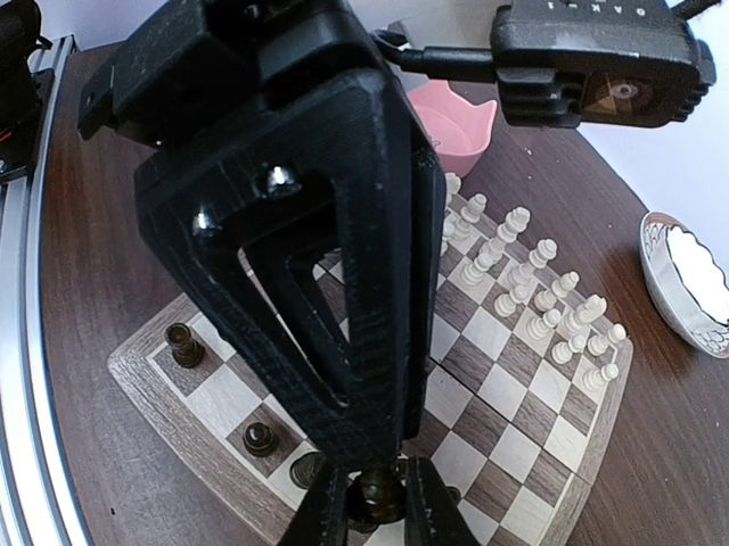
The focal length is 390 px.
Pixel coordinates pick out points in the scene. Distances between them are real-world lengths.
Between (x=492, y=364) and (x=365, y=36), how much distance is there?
8.77 inches

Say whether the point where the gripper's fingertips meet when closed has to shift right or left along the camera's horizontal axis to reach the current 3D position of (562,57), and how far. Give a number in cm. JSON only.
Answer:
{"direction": "right", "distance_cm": 3.8}

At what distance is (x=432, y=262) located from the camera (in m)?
0.10

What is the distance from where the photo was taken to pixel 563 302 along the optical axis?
0.950 ft

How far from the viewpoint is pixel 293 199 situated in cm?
7.6

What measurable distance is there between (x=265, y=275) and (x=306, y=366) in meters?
0.04

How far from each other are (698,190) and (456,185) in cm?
43.4

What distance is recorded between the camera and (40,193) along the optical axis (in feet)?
0.81

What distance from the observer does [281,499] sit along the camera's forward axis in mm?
170

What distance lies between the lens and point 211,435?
0.18m

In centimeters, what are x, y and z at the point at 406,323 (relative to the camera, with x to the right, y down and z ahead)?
(0.7, 1.1, 7.5)

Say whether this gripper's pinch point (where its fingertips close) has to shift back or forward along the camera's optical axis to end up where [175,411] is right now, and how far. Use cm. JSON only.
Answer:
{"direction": "forward", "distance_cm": 8.7}

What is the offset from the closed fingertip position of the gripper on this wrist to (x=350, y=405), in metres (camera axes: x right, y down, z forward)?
(-0.006, -0.026, -0.015)

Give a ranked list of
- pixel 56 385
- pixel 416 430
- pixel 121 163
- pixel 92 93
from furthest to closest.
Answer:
pixel 121 163
pixel 56 385
pixel 416 430
pixel 92 93

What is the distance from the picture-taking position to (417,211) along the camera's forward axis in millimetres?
99

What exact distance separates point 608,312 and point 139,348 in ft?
1.30

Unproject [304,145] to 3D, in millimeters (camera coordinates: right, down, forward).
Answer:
(-12, -22, 66)

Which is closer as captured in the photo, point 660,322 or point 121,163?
point 121,163

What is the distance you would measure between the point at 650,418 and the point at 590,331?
0.397 feet

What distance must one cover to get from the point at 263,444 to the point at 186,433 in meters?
0.04

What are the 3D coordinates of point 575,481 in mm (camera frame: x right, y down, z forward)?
(138, 142, 207)

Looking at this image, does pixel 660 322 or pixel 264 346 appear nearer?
pixel 264 346

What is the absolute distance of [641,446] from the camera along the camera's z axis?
260 millimetres

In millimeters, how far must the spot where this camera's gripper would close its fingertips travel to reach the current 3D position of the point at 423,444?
123

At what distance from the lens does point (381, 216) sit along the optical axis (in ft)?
0.22

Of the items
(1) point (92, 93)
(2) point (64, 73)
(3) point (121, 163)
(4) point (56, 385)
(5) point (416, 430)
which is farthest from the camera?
(2) point (64, 73)

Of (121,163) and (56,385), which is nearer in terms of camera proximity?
(56,385)
